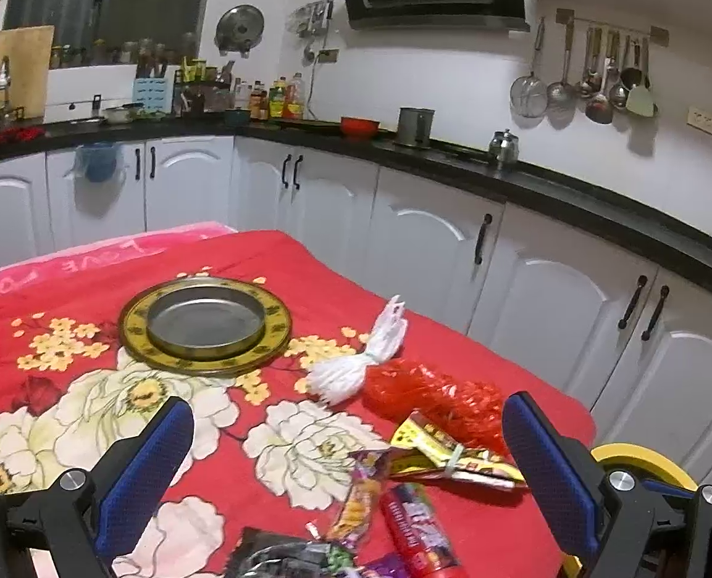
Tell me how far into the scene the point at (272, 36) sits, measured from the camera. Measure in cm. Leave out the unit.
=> 188.8
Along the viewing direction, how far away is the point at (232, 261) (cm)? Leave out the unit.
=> 53.9
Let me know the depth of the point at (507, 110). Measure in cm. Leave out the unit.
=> 124.9
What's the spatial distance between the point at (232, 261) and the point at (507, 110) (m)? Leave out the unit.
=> 1.219
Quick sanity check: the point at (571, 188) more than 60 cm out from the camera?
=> Yes.
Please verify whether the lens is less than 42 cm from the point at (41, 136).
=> No.
